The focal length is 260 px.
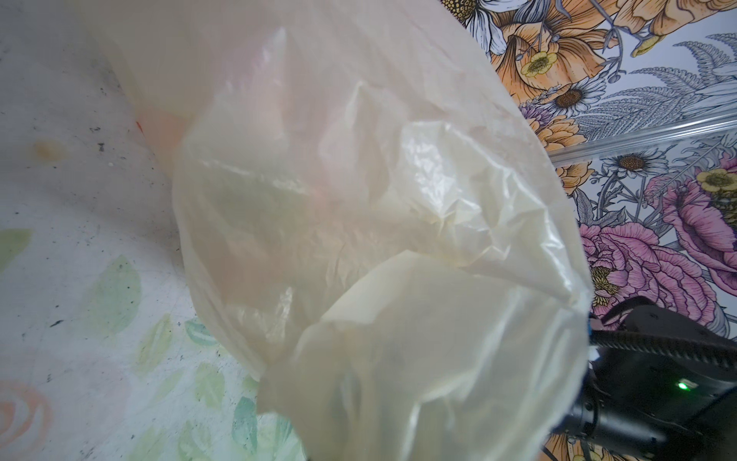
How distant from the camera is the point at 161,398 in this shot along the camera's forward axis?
0.186 meters

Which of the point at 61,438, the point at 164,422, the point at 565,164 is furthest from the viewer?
the point at 565,164

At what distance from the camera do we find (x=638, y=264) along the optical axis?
2.093 ft

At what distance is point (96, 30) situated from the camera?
0.179m

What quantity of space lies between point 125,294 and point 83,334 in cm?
2.8

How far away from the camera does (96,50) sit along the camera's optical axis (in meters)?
0.178

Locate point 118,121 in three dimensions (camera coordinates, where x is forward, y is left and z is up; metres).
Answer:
(0.184, 0.171, 0.067)

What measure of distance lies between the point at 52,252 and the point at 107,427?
108mm

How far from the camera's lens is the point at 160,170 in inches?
7.88

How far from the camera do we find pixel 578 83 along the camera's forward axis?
2.007 feet

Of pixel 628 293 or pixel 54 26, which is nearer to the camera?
pixel 54 26

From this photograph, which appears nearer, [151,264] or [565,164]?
[151,264]

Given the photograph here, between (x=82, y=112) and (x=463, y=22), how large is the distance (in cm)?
62.2

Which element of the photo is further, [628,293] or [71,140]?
[628,293]

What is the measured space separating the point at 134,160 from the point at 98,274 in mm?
77

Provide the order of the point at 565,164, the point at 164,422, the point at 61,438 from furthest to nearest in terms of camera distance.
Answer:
1. the point at 565,164
2. the point at 164,422
3. the point at 61,438

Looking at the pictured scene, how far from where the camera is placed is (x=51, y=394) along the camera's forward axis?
14.8 centimetres

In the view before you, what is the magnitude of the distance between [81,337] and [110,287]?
0.030m

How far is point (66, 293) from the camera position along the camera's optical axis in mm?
156

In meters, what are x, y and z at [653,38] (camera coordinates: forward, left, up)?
(0.511, -0.583, 0.337)

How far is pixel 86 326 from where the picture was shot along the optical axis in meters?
0.161

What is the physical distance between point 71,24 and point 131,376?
22.3 centimetres

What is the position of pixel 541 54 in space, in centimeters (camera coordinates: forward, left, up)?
(56.5, -40.0, 34.3)
